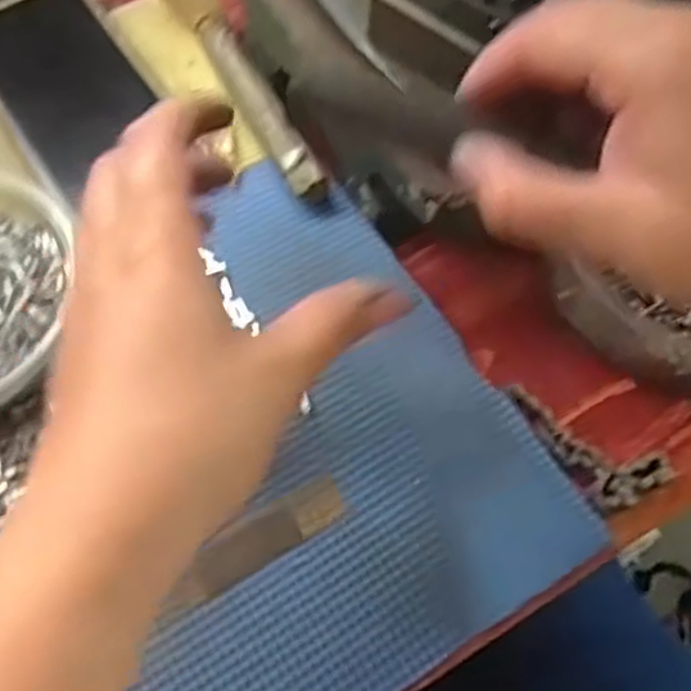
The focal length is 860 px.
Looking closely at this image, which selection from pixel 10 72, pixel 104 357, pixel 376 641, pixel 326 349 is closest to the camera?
pixel 104 357

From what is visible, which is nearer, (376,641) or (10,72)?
(376,641)

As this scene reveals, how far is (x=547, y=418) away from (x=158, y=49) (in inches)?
10.76

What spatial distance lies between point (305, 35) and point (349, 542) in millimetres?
217

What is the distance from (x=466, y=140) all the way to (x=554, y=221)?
4.0 cm

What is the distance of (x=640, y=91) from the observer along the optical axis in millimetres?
223

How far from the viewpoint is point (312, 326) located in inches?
9.85

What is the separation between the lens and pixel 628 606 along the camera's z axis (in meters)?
0.48

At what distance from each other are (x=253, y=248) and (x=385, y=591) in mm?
163

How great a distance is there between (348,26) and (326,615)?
0.24 metres

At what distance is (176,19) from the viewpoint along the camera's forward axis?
1.511 feet

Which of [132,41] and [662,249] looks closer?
[662,249]

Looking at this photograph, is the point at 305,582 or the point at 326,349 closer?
the point at 326,349

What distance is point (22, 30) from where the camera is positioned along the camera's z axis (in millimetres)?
422

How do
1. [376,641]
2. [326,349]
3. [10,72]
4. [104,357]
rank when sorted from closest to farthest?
1. [104,357]
2. [326,349]
3. [376,641]
4. [10,72]

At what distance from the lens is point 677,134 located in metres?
0.22

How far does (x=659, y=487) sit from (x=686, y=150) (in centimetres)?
18.5

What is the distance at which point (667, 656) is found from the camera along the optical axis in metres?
0.48

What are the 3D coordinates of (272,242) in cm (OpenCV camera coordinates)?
(-3.4, -4.9, 40.4)

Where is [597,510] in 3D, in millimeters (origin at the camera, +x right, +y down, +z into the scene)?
(100, 65, 353)

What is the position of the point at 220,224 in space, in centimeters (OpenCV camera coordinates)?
(-5.9, -5.7, 40.0)

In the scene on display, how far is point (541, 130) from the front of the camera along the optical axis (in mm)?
266

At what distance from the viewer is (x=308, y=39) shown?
0.37 meters
